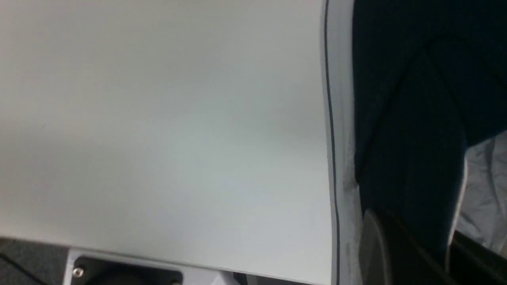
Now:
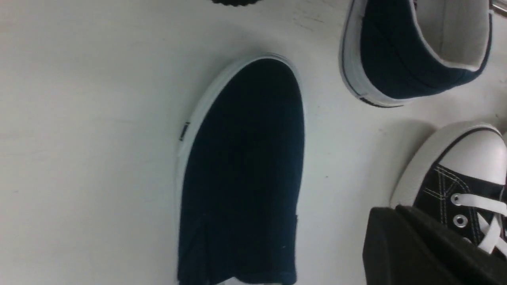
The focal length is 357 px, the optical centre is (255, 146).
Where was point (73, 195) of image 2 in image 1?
out of view
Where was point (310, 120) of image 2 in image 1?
out of view
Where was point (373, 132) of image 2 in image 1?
out of view
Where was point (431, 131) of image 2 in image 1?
out of view
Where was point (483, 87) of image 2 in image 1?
out of view
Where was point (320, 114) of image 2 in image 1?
out of view
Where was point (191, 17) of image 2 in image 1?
out of view
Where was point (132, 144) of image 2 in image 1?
out of view
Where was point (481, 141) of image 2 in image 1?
out of view
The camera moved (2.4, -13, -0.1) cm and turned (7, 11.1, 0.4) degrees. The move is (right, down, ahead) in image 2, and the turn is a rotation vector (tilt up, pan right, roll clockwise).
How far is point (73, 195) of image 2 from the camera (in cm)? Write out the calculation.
In image 1: out of view, so can't triangulate
Depth ≈ 26.1 cm
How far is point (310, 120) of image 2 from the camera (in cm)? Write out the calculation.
In image 1: out of view, so can't triangulate
Depth ≈ 32.3 cm
